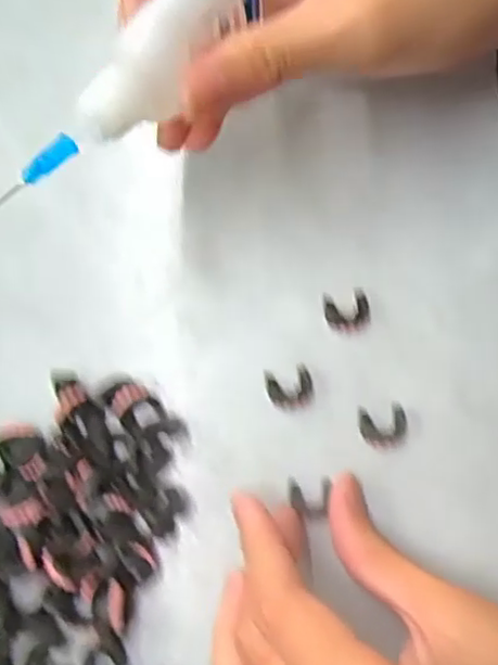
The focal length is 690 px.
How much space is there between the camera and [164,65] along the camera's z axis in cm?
19.6

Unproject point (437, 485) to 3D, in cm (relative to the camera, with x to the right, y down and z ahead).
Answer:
(6.5, 5.3, 23.4)

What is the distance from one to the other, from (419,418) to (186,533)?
0.091 m

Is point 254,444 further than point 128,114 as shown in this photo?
Yes

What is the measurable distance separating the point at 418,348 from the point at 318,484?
0.195 ft

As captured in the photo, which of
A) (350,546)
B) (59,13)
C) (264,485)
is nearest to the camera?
(350,546)

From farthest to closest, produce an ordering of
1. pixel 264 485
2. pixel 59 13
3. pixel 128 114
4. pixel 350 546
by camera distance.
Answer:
pixel 59 13
pixel 264 485
pixel 350 546
pixel 128 114

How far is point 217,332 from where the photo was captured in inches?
9.94

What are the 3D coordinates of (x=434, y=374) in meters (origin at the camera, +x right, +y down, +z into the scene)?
(0.065, 0.015, 0.242)

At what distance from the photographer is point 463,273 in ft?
0.810

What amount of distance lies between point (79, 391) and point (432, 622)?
14.0cm

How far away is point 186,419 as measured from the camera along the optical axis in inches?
9.82

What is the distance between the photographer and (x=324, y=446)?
24.0cm

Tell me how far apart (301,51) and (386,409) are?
120mm

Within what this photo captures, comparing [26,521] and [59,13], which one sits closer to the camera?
[26,521]

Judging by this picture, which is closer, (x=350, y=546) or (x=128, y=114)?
(x=128, y=114)

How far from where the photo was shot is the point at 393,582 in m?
0.208

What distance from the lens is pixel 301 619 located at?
18.2 centimetres

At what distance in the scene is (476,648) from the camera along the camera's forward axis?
18.5 cm

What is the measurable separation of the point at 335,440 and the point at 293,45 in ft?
0.420

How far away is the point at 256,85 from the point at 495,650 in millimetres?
174

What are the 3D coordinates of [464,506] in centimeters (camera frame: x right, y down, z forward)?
(7.3, 5.9, 23.2)

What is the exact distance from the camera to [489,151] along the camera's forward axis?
24.7 centimetres
